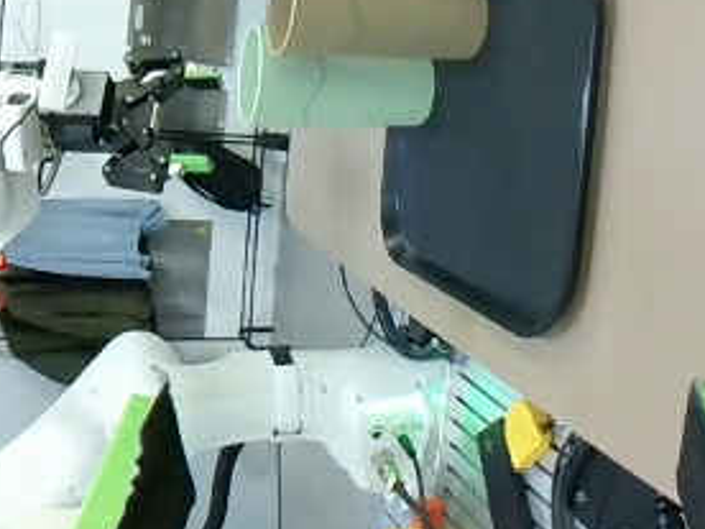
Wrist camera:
Input: What's the distance from my viewpoint to point (461, 440), in inches?
Output: ~41.4 inches.
Input: Is point (356, 88) more than 21 inches from where the picture was taken? Reply YES or NO.
Output: YES.
Input: Estimate how far from the lens point (404, 297) is. Use inches.
Output: ~33.3 inches.
